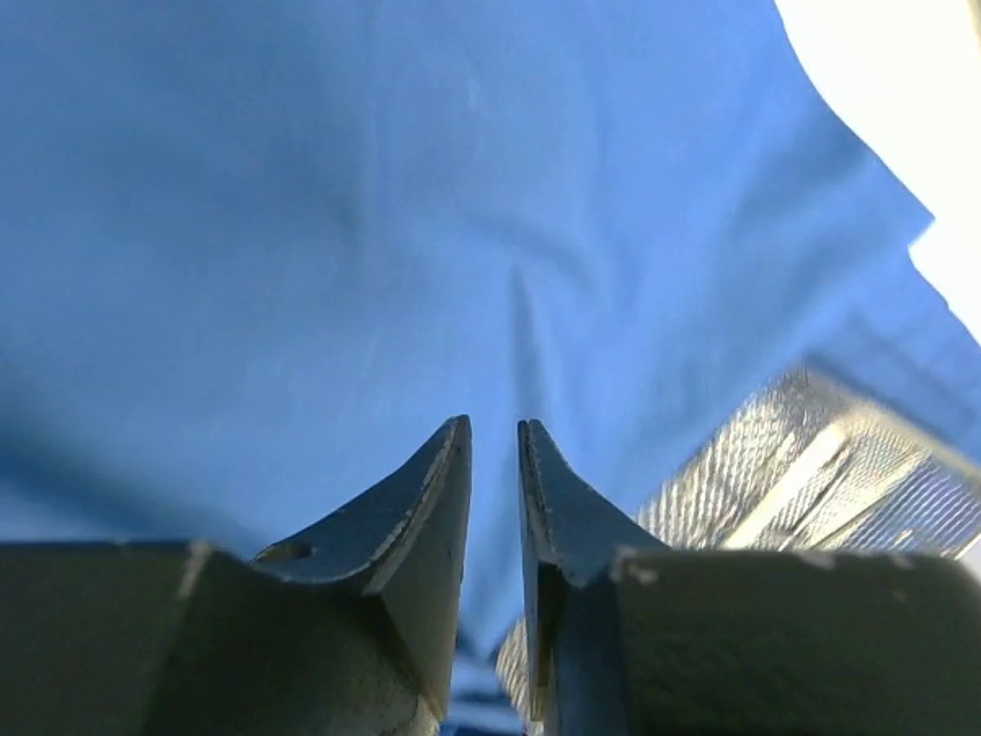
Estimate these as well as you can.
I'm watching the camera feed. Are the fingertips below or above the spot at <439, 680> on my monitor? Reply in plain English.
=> The fingertips appear above the spot at <439, 680> in the shot.
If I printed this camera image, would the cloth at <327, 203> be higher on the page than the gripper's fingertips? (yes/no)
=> Yes.
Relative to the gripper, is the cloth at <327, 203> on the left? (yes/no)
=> Yes
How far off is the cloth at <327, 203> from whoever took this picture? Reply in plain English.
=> Its depth is about 17.3 centimeters.
